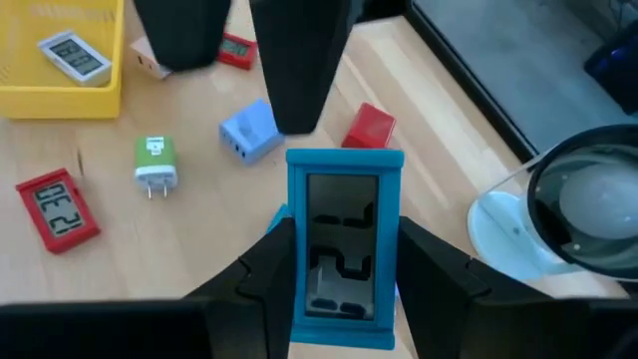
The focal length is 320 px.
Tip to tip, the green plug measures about 0.048 m.
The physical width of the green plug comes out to 0.032 m.
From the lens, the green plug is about 0.273 m away.
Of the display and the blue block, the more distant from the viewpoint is the blue block.
